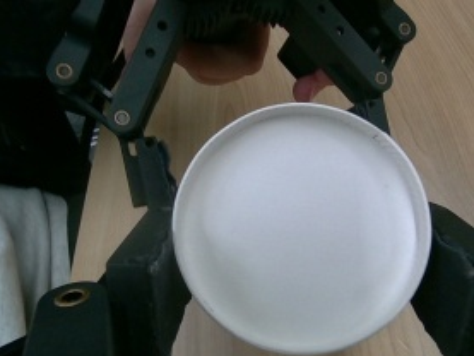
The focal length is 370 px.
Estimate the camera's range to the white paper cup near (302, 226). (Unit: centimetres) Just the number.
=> 8
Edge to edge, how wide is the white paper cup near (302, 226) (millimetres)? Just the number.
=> 54
